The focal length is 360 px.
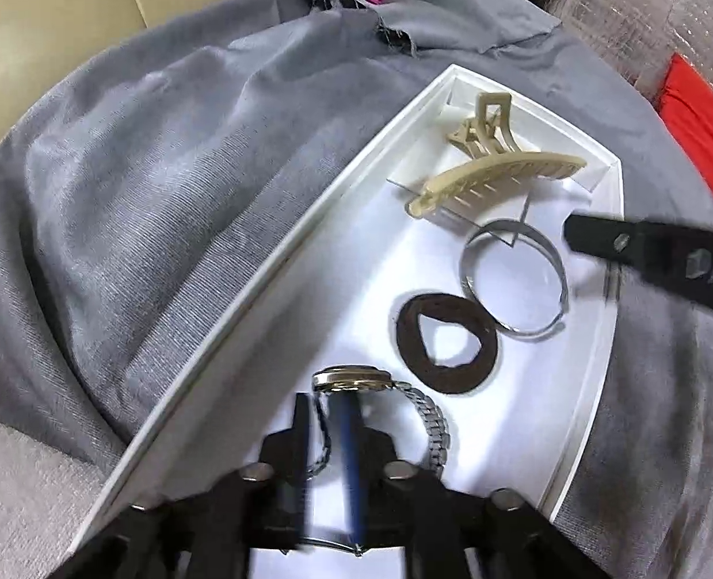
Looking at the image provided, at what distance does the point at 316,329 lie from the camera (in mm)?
152

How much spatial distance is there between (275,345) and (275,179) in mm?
92

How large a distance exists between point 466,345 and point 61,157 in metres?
0.275

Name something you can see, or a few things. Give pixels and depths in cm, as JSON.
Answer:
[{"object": "watch", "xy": [369, 384], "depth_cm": 12.7}]

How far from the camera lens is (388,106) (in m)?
0.245

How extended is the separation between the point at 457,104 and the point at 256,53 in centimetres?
16.5

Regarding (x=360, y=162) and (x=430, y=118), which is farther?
(x=430, y=118)

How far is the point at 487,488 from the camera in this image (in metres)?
0.126

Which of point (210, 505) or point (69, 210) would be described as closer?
point (210, 505)

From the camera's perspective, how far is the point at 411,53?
1.058ft

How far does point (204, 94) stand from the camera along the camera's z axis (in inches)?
8.40

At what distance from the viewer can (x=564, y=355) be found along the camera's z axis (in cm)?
15.4

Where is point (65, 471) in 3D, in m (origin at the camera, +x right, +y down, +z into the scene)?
(-0.141, 0.088, 0.112)

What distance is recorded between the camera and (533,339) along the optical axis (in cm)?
15.9

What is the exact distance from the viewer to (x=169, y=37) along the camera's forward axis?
8.48 inches

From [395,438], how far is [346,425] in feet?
0.108

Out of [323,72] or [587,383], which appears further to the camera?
[323,72]

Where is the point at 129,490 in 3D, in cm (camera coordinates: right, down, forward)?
(-8.1, 7.2, 9.2)
